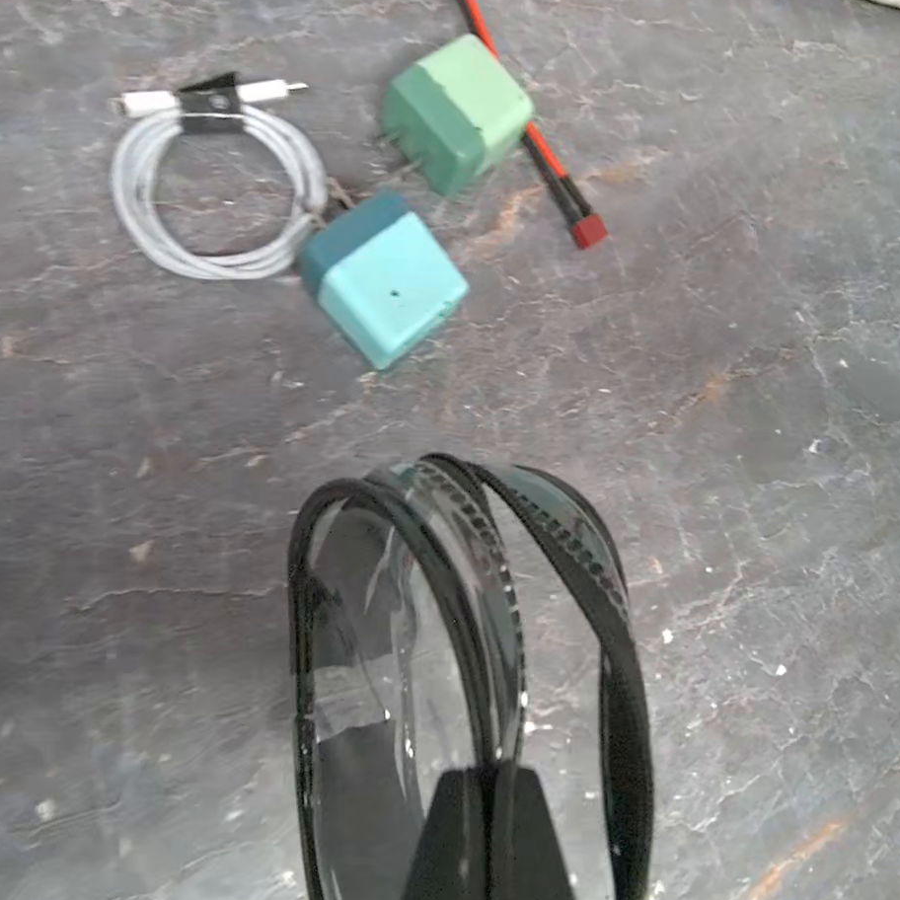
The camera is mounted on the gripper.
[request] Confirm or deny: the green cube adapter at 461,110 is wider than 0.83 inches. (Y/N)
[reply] Y
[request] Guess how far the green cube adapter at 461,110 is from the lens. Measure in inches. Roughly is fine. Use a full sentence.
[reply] Looking through the camera, the green cube adapter at 461,110 is about 10 inches away.
